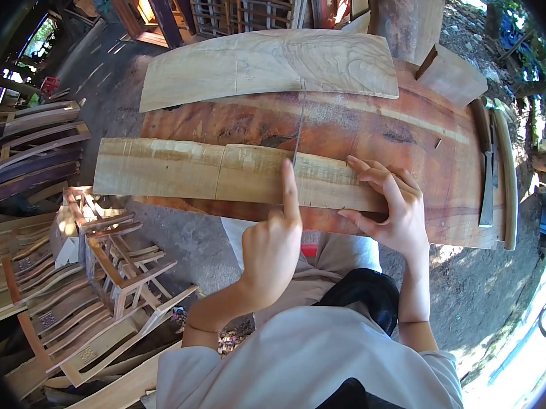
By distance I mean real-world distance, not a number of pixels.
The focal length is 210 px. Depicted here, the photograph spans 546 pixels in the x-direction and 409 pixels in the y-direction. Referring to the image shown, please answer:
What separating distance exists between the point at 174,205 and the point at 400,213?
338 millimetres

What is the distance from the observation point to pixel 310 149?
0.293 meters

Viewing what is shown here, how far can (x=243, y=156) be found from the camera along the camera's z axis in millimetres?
287

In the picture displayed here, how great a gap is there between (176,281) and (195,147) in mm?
1326

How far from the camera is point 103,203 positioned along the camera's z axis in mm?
1441

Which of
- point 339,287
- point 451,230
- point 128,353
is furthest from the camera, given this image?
point 128,353

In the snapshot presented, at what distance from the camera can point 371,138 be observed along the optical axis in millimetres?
278

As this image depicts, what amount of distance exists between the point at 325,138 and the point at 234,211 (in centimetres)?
17.5

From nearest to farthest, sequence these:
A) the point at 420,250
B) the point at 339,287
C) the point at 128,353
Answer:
1. the point at 420,250
2. the point at 339,287
3. the point at 128,353

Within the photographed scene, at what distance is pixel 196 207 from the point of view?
1.058 ft

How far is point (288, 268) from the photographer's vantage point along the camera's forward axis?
0.224 metres

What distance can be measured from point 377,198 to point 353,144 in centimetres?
8.8

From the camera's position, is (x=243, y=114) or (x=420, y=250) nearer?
(x=420, y=250)

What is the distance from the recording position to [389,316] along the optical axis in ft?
1.076

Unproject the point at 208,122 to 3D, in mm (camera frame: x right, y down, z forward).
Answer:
(-108, -138, 321)

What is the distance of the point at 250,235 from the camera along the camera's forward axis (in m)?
0.225

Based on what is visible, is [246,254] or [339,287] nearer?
[246,254]

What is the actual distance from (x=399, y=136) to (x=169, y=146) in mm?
372

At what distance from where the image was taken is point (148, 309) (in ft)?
4.221

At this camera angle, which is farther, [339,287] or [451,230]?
[339,287]

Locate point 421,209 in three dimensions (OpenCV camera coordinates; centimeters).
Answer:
(18.4, 0.5, 21.2)

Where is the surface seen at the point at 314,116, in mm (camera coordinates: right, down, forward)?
(63, -133, 292)

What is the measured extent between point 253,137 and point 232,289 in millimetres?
221
